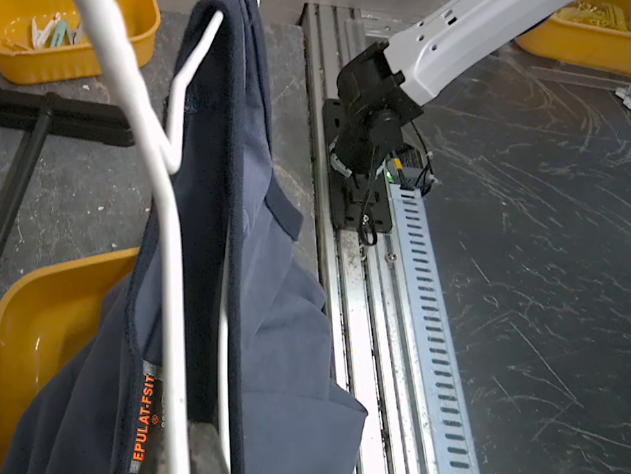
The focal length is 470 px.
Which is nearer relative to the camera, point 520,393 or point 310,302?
point 310,302

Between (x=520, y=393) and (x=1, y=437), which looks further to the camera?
(x=520, y=393)

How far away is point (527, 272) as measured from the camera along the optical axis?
25.19 inches

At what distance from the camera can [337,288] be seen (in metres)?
0.557

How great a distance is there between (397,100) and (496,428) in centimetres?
31.5

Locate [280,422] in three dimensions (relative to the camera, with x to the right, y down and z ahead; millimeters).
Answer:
(-26, 109, 311)

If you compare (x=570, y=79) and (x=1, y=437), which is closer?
(x=1, y=437)

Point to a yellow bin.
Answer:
[139,36]

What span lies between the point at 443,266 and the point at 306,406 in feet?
1.074

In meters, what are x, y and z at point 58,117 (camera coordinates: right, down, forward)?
(-0.324, -0.142, 0.523)

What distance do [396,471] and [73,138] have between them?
49.5 centimetres

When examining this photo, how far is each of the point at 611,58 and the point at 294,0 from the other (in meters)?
0.488

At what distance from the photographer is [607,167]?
30.43 inches

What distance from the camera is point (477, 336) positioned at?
577 millimetres

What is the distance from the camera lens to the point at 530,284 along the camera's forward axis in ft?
2.078

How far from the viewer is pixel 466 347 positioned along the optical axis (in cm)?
56.7

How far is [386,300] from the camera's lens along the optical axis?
0.567 m

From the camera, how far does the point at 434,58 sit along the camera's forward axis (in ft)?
1.593
